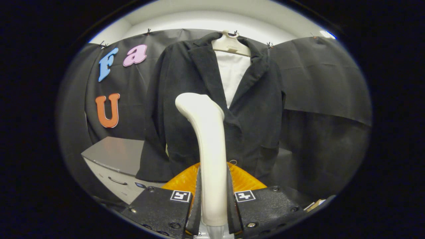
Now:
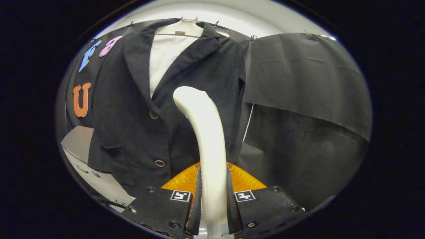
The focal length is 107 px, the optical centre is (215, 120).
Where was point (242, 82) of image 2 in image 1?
[283, 94]
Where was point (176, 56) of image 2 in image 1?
[241, 74]
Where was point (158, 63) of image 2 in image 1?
[228, 79]
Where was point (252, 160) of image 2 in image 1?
[282, 160]
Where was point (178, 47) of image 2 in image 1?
[239, 66]
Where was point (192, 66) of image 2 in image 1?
[255, 84]
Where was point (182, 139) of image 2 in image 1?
[251, 140]
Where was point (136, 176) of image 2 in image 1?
hidden
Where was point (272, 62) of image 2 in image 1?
[292, 69]
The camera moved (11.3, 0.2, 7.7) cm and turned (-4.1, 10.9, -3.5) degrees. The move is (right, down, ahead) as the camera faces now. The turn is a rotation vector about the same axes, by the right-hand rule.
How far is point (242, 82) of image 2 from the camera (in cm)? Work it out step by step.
Match in image 1: (283, 94)
Lens distortion: too large to triangulate
Depth by eye ≈ 26.3 cm
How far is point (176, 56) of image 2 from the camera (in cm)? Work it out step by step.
Match in image 1: (241, 74)
Lens distortion: too large to triangulate
Depth by eye ≈ 17.7 cm
